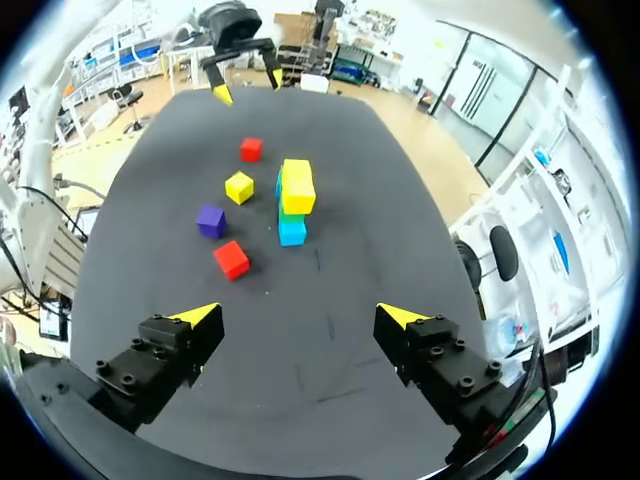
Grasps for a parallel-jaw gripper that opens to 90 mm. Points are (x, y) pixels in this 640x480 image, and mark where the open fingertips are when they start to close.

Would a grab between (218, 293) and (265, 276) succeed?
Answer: No

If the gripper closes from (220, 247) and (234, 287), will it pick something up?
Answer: Yes

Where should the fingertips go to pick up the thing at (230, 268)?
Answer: [[215, 274], [250, 254]]

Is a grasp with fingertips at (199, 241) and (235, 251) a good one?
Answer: No

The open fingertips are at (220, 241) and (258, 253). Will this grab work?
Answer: No

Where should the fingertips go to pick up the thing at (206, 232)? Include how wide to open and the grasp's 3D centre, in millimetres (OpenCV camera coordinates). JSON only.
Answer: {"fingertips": [[192, 220], [235, 232]], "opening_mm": 69, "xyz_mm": [-127, -9, 266]}

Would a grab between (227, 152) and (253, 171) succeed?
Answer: No

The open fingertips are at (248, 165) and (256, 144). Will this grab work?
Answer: Yes

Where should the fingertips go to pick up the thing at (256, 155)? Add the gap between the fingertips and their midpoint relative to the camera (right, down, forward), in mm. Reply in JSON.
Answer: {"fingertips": [[237, 152], [265, 155]], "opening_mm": 53, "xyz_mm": [-101, -146, 361]}

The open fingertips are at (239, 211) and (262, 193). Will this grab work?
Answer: No

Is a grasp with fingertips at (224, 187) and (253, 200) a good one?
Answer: Yes

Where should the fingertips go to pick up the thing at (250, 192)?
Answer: [[225, 197], [254, 187]]

